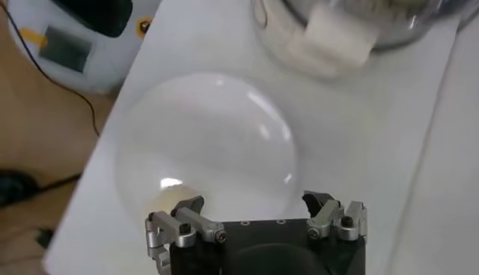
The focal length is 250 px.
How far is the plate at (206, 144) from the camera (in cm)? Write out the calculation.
True size ≈ 30.9 cm
Edges: (117, 154), (292, 142)
Size in the image = √((292 - 117)² + (154 - 142)²) = 175 px
Distance from the camera = focal length · true size / size in the image = 250 · 30.9 / 175 = 44.1 cm
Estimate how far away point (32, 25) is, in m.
0.866
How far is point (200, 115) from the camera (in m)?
0.445
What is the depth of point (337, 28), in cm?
28.6
